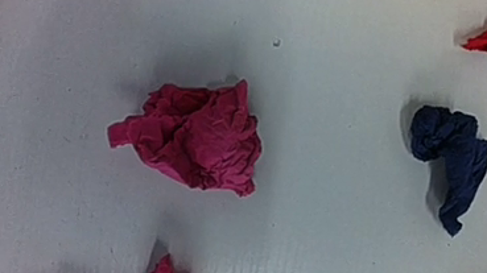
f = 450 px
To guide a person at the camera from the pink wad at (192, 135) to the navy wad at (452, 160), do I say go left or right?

right

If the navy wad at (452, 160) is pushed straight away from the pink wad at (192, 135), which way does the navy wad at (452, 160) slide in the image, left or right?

right

